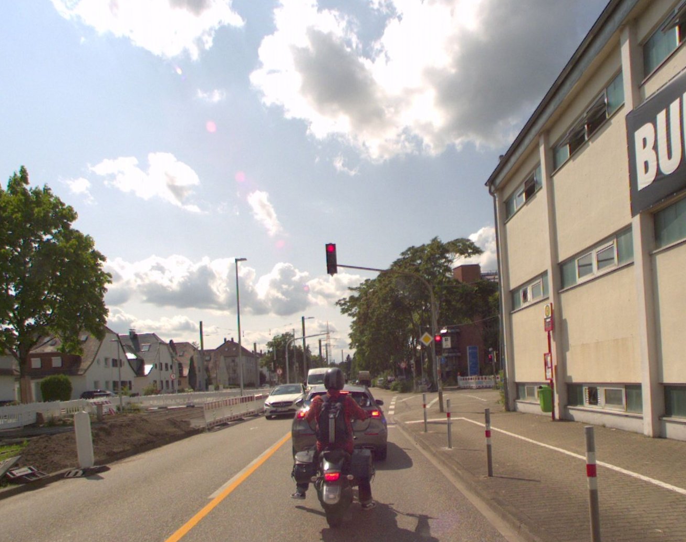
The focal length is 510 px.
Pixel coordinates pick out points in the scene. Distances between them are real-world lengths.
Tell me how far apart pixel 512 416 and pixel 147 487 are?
11561 mm

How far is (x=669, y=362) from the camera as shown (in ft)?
29.6

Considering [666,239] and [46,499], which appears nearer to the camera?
[46,499]

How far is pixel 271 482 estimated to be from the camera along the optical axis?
23.4 ft

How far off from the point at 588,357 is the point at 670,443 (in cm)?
411

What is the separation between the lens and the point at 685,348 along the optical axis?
28.4ft

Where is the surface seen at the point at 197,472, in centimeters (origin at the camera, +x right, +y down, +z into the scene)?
(-257, 348, 851)

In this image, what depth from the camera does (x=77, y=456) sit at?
33.6 feet

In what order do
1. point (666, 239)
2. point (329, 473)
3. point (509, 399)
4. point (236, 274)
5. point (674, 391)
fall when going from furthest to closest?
point (236, 274) > point (509, 399) > point (666, 239) > point (674, 391) > point (329, 473)

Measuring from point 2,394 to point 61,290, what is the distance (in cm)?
3290

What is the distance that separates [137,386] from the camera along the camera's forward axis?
72.4 metres

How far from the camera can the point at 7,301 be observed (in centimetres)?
2146

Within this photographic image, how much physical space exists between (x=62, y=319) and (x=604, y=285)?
2350 cm

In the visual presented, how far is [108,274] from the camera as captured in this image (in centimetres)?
2932

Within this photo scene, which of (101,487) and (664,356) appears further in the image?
(664,356)

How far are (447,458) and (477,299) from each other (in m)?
41.5

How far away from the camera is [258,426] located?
17.8m

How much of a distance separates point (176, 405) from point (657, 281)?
3668 centimetres

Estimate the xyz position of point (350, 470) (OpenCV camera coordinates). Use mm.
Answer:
(71, 2062, 5073)

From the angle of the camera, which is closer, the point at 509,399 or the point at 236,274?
the point at 509,399

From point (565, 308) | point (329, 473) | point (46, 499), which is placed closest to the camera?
point (329, 473)

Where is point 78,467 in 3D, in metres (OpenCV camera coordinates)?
(-5.21, 3.79, 9.55)

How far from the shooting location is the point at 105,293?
28702 mm
